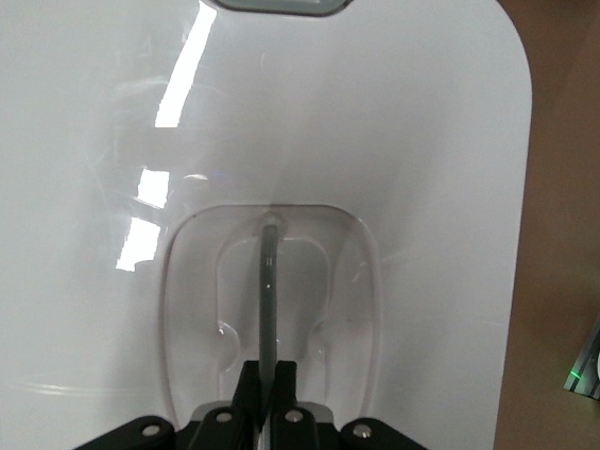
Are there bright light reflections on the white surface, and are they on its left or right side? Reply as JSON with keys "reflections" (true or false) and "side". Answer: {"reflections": true, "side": "left"}
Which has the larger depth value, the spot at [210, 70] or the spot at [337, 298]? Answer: the spot at [337, 298]
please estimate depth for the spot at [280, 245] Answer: 19.4 centimeters
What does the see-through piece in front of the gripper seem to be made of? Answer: It seems to be made of clear plastic.
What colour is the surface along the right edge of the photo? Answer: Brown
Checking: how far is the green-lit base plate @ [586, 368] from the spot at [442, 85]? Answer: 60.4 centimeters
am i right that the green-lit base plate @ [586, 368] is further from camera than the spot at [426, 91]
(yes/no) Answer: yes
